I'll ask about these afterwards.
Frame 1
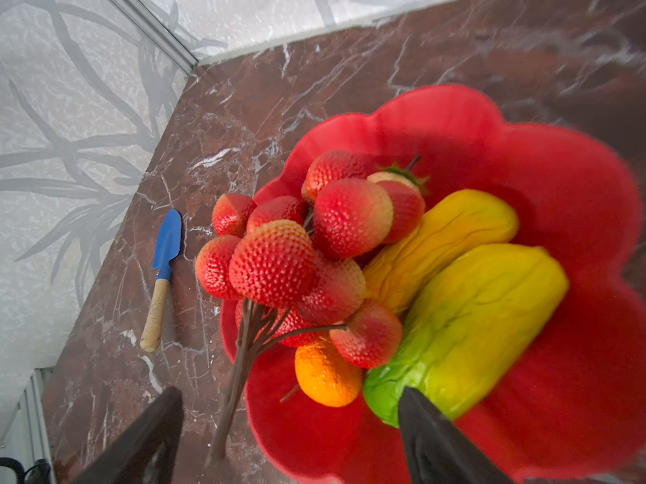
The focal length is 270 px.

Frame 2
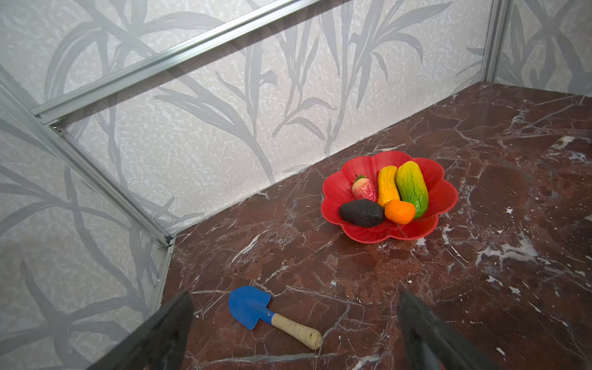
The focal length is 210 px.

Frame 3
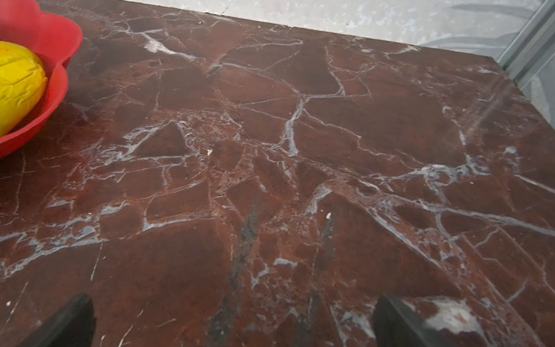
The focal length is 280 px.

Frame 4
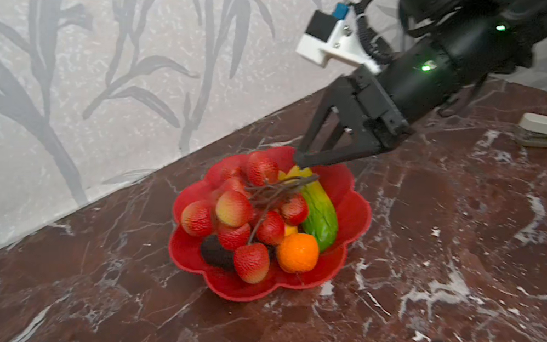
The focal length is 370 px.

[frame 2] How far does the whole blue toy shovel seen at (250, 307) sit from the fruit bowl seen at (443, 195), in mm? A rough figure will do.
approx. 410 mm
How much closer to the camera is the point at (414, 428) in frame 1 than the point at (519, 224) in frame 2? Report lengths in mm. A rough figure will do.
256 mm
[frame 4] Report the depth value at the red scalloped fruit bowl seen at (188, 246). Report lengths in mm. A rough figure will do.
approx. 467 mm
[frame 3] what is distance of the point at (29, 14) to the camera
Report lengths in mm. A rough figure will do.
approx. 221 mm
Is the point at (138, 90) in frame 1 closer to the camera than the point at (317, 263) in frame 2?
no
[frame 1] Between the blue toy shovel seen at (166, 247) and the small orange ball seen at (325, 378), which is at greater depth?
the blue toy shovel
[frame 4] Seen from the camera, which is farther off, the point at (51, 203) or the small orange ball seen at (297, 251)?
the point at (51, 203)
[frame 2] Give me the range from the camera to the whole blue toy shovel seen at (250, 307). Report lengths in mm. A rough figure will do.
approx. 387 mm
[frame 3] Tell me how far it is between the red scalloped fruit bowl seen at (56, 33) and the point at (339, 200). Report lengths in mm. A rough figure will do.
approx. 274 mm
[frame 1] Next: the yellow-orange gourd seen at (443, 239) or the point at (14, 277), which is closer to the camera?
the yellow-orange gourd seen at (443, 239)
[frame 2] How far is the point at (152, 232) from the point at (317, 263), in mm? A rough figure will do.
approx. 532 mm
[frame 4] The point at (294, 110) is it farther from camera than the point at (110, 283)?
yes
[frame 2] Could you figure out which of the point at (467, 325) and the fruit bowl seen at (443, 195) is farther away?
the fruit bowl seen at (443, 195)
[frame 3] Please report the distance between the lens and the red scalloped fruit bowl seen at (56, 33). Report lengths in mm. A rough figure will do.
approx. 215 mm
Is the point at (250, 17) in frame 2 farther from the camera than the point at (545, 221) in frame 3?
yes
